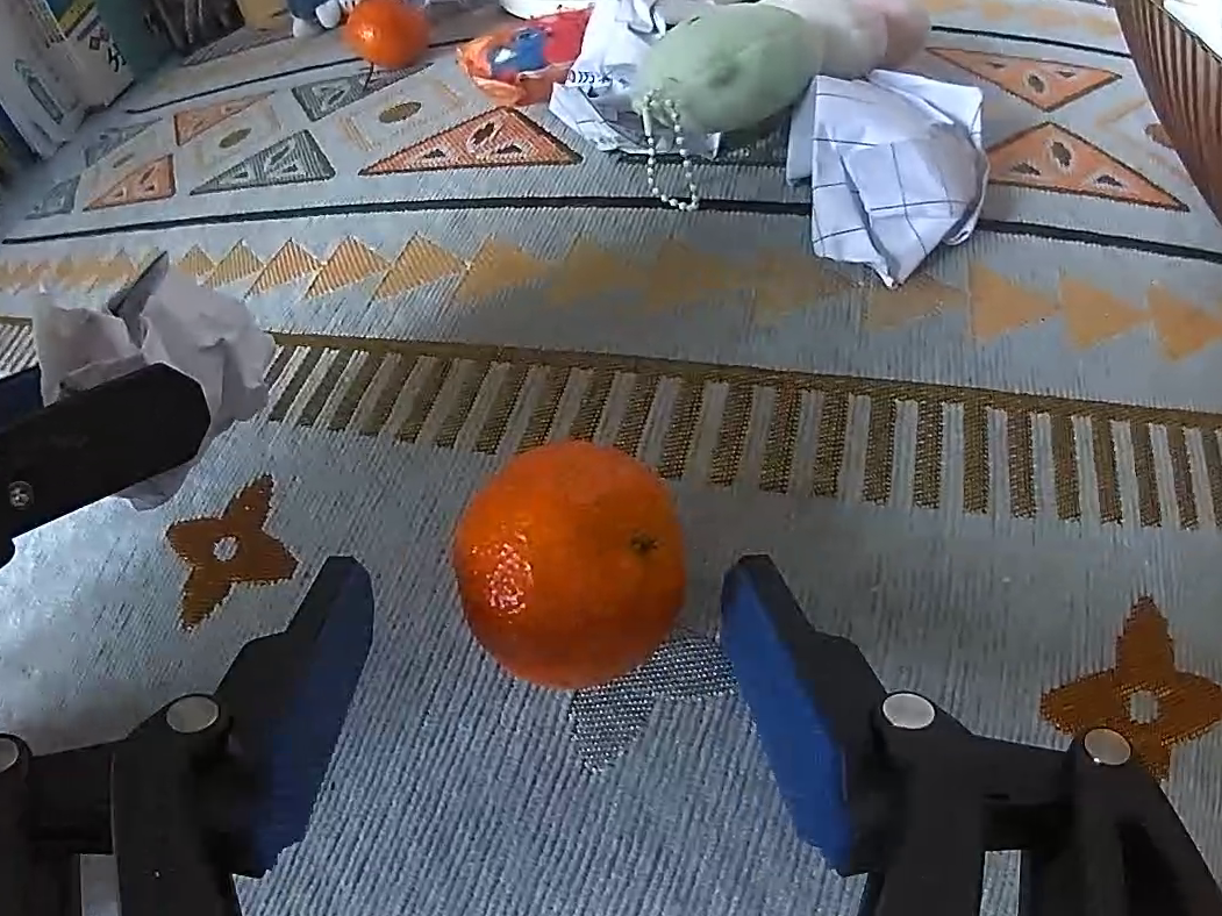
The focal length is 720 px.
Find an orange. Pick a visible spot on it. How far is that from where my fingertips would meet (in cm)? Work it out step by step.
Where the fingertips would meet: at (548, 585), depth ≈ 12.9 cm
Orange: at (570, 564), depth ≈ 10.0 cm
Ahead = object depth - fingertip depth = 10.0 - 12.9 = -2.9 cm
Right of the fingertips ≈ 0.3 cm
Down from the fingertips ≈ -1.1 cm
Distance = √(ahead² + right² + down²) = √((-2.9)² + 0.3² + (-1.1)²) = 3.1 cm
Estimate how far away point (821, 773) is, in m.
0.070
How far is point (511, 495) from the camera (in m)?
0.107
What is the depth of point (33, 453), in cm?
9.5
